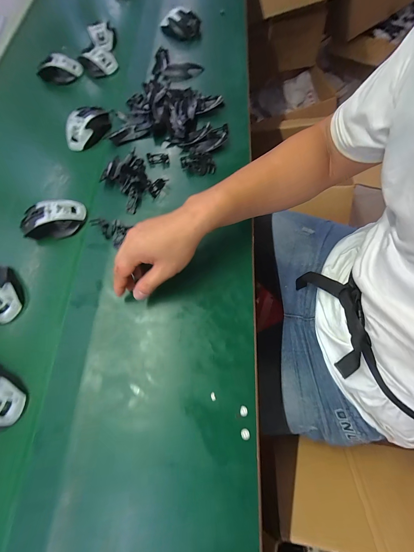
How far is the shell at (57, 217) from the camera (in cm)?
43.4
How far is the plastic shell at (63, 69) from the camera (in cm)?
59.6
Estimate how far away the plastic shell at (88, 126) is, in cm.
51.5
